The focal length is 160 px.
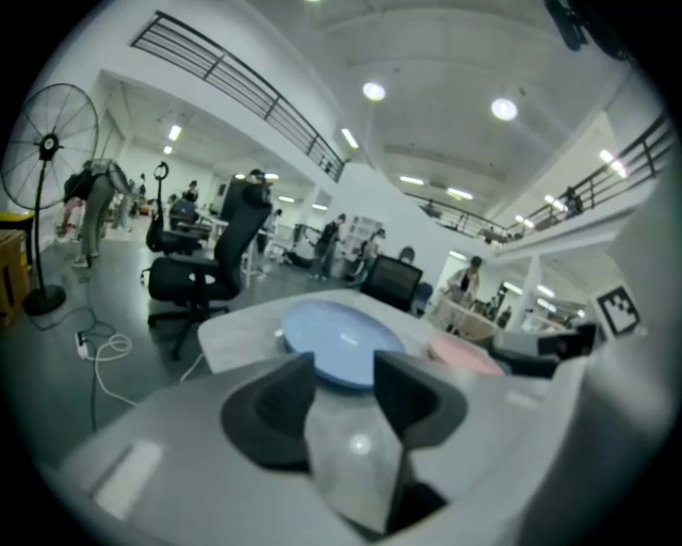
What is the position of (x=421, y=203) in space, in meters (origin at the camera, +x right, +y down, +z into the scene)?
(2.885, -2.536, 5.224)

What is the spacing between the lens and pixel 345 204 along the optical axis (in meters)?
4.396

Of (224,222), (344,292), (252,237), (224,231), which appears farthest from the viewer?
(224,222)

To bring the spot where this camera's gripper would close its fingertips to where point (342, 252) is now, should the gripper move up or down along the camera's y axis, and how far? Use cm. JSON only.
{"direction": "up", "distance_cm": 57.4}

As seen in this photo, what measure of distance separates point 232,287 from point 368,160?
6980mm

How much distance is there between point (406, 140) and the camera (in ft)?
15.804

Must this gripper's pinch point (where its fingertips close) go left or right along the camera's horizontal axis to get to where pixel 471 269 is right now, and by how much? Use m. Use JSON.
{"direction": "right", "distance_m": 1.883}

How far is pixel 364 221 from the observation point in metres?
4.165

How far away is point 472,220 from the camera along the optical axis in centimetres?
451.1

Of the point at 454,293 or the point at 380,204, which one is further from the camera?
the point at 380,204

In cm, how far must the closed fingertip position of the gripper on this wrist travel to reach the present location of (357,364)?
15.8

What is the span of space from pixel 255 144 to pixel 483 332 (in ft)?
15.464

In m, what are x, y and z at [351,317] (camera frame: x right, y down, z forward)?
(0.021, 0.110, 0.384)

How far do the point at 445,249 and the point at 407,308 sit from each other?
3143 mm

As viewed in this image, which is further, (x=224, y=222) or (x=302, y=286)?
(x=302, y=286)

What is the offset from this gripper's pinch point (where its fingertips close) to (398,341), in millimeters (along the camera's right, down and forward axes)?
(108, 92, 199)

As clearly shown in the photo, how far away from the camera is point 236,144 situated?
2521mm

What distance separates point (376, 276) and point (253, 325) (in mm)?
1279

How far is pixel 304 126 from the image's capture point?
299.2cm

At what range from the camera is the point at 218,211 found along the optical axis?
50.63 inches

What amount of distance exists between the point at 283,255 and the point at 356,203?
2453mm

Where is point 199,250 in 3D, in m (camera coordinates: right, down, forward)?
(-1.436, -0.226, 1.288)

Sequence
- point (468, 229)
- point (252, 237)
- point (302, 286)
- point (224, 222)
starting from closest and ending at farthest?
point (252, 237), point (224, 222), point (302, 286), point (468, 229)

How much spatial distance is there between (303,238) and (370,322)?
3611mm

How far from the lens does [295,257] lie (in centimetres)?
359.3

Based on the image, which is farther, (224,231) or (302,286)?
(302,286)

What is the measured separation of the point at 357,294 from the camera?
67.0 centimetres
